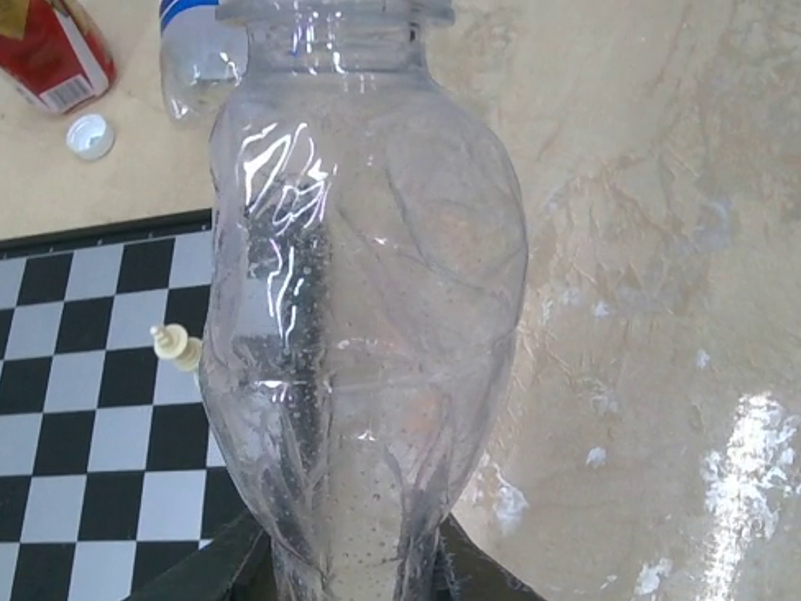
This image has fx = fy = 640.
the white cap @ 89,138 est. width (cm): 3.1
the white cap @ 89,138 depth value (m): 0.443
